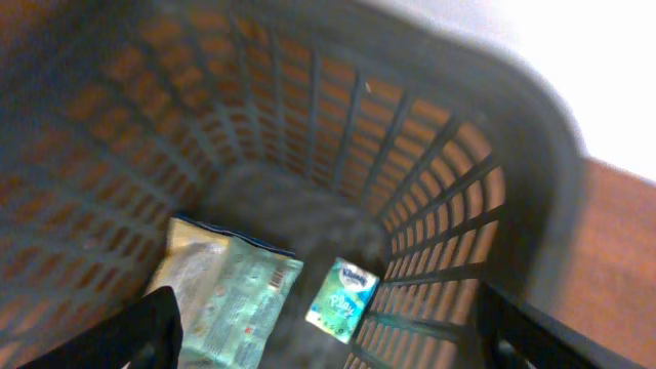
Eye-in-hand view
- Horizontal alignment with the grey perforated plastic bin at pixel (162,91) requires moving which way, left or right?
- My answer: left.
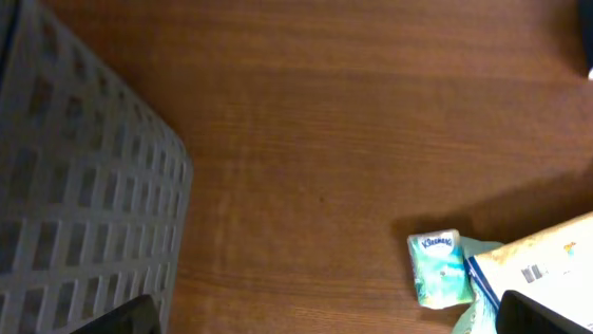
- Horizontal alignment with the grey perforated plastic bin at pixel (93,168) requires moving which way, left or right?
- My answer: left.
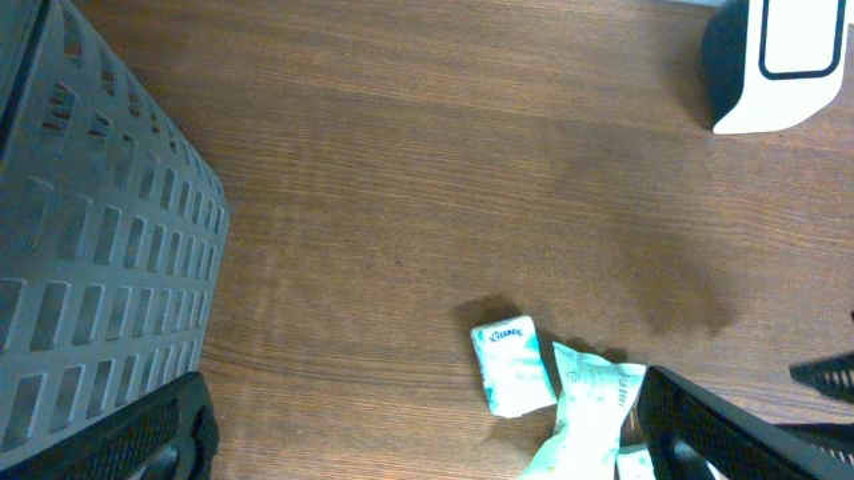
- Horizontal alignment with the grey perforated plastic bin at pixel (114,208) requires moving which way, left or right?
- My answer: left.
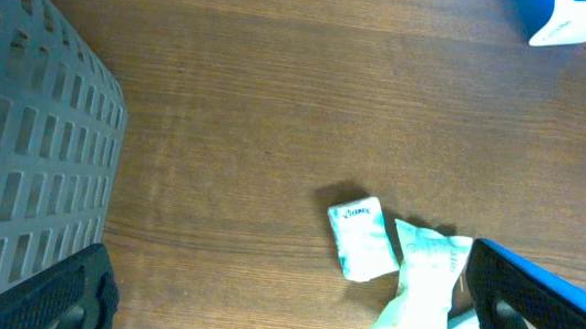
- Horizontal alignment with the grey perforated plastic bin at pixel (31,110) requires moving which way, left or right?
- My answer: left.
